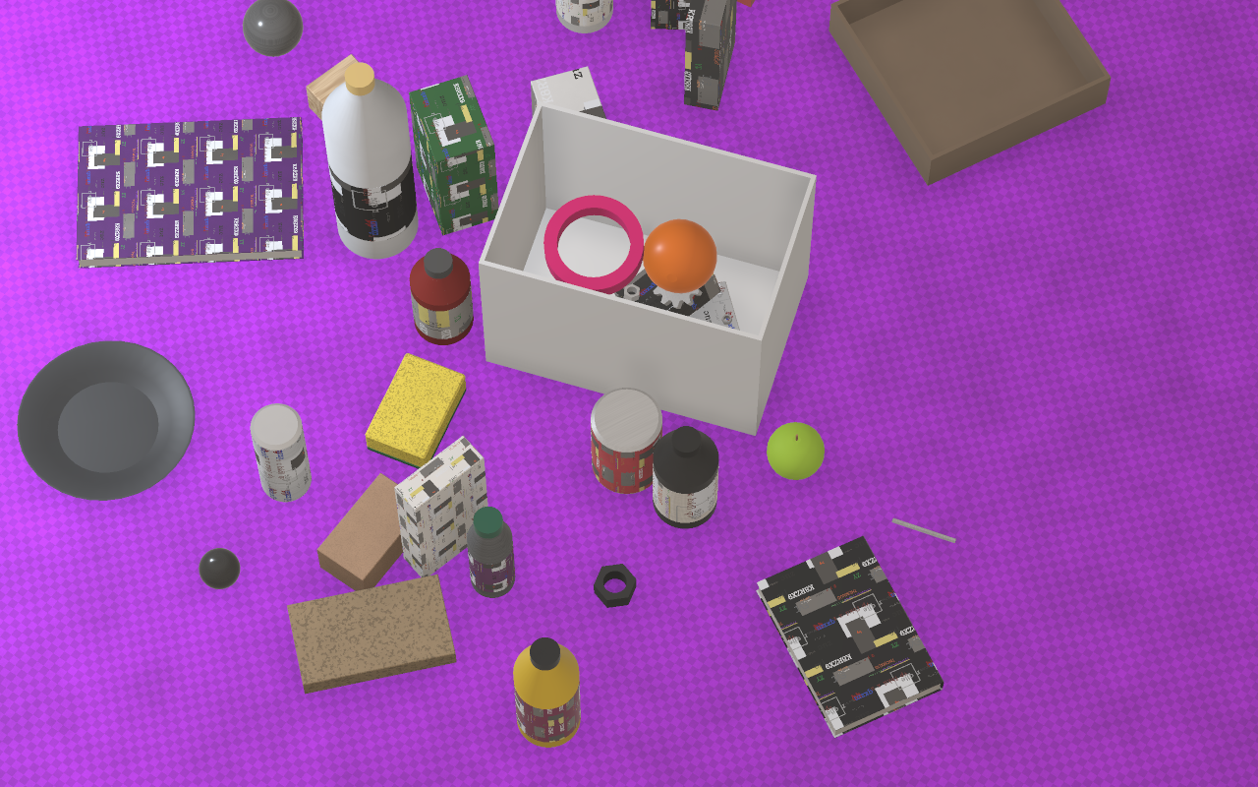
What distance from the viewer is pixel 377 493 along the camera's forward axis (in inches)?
156.97

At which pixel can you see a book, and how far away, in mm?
(190, 192), 4177 mm

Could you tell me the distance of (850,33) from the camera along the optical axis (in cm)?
422.2

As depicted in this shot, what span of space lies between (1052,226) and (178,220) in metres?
0.947

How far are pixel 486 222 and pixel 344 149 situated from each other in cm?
27.0

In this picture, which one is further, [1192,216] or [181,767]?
[1192,216]

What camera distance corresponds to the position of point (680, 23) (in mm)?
4277

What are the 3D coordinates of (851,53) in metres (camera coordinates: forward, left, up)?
(4.248, -0.246, 0.375)

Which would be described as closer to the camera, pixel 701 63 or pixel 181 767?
pixel 181 767

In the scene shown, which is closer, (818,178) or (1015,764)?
(1015,764)

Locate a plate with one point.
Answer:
(105, 420)

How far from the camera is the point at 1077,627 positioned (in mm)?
3969

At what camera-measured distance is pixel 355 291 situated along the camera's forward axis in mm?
4144

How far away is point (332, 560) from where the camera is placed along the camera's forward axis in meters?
3.954

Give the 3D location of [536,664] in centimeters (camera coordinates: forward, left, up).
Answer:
(376.7, 9.1, -26.5)

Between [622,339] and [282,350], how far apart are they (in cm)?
39.4

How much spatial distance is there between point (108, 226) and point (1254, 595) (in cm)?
128.3

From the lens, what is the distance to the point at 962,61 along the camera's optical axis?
4.268 m

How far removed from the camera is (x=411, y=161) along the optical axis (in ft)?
13.296
